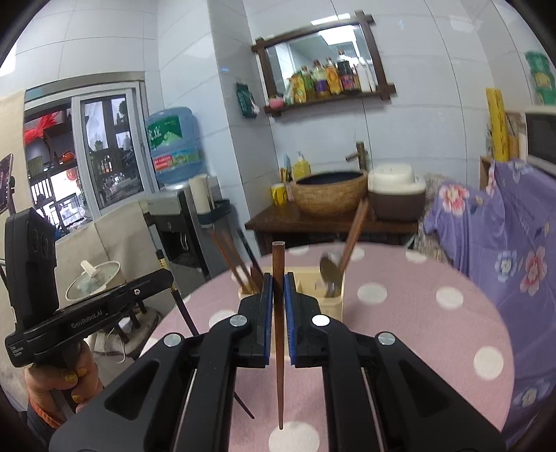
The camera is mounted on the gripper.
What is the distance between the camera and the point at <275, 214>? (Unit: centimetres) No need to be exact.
approx. 111 cm
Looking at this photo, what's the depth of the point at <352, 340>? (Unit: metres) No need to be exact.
approx. 0.06 m
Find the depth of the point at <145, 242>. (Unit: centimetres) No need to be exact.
approx. 105 cm
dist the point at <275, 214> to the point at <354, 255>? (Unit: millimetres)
approx. 584 mm
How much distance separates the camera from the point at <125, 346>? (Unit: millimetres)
approx. 497 mm
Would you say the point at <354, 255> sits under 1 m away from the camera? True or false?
true
